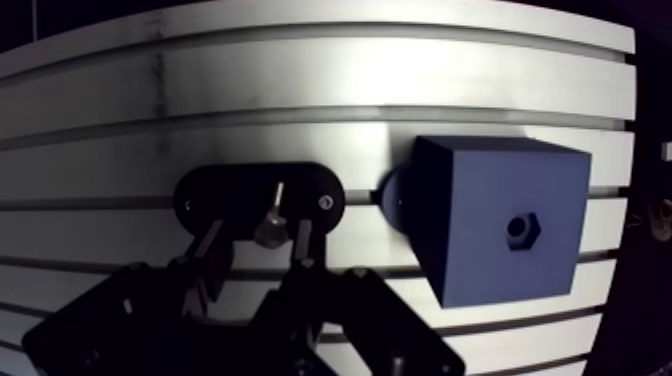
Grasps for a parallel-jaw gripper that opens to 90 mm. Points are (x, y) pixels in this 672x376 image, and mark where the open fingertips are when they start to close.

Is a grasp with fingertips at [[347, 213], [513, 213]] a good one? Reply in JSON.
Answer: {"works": false, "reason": "finger_hits_object"}

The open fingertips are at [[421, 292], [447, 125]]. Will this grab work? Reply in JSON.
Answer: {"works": true}

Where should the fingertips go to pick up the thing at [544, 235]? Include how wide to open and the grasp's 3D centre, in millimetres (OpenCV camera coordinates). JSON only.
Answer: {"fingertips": [[428, 292], [449, 127]], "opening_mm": 88, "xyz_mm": [55, 8, 188]}

